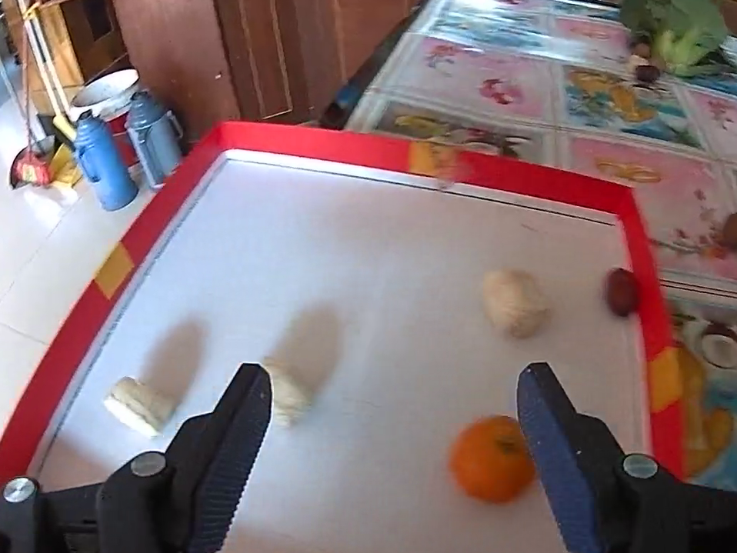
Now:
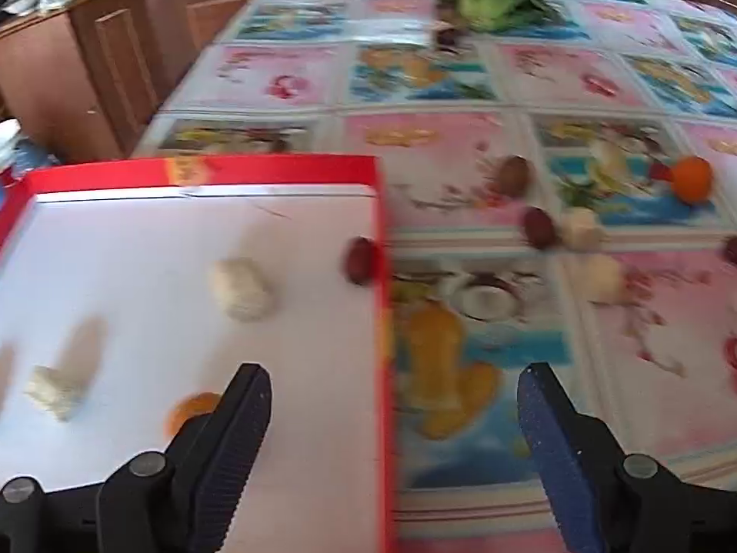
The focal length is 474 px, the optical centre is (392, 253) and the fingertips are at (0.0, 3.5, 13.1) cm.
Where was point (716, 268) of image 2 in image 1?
out of view
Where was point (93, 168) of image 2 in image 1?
[314, 133]
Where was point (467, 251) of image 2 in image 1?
[700, 297]
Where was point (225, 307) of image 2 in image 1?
[506, 320]
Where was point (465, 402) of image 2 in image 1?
[709, 444]
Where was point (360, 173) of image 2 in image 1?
[614, 201]
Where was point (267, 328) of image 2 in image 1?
[537, 348]
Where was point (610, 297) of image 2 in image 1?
out of view
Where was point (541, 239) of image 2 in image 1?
out of view
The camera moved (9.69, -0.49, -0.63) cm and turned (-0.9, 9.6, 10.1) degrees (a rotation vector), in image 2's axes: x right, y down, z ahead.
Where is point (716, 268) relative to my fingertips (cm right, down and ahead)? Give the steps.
In image 1: out of view, so can't triangulate
Depth ≈ 24.3 cm
Right of the camera ≈ 20.0 cm
Down from the camera ≈ 1.0 cm
From the fingertips = (right, down, depth) - fingertips = (20.0, 1.0, 24.3) - (0.0, 3.5, 13.1) = (20.0, -2.5, 11.2) cm
Between the fingers? no
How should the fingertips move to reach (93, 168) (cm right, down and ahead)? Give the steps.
In image 1: (314, 133)
Lens distortion: too large to triangulate
Depth ≈ 26.9 cm
Right of the camera ≈ -20.1 cm
Down from the camera ≈ -5.7 cm
From the fingertips = (right, down, depth) - fingertips = (-20.1, -5.7, 26.9) - (0.0, 3.5, 13.1) = (-20.1, -9.2, 13.8) cm
Between the fingers? no
